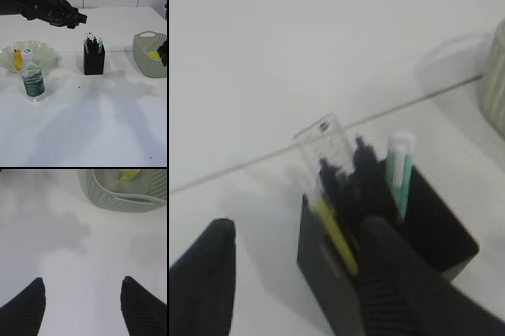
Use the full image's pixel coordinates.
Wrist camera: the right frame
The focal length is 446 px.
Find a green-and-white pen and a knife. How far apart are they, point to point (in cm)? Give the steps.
Green-and-white pen: pixel (398, 167), depth ≈ 26.6 cm
Knife: pixel (332, 233), depth ≈ 25.2 cm
Gap in the image plane ≈ 5.5 cm
Depth gap = 26.6 − 25.2 = 1.4 cm
Total distance = √(gap in the image plane² + depth gap²) = √(5.5² + 1.4²) = 5.7 cm
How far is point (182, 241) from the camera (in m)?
0.347
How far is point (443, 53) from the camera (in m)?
0.489
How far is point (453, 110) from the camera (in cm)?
43.8
